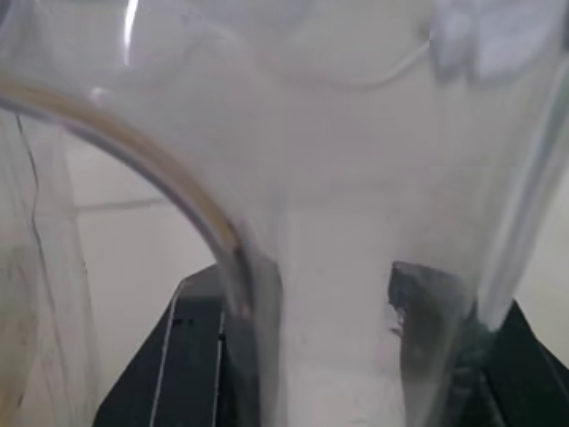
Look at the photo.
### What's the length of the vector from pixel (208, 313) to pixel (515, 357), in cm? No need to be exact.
3 centimeters.

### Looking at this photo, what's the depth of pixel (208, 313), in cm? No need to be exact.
7 centimeters.

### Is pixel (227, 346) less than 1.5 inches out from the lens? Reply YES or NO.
NO.

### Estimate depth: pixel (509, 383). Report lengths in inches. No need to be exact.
3 inches.

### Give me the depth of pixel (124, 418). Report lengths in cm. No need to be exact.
6 centimeters.

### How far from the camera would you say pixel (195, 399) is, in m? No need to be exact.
0.06 meters.

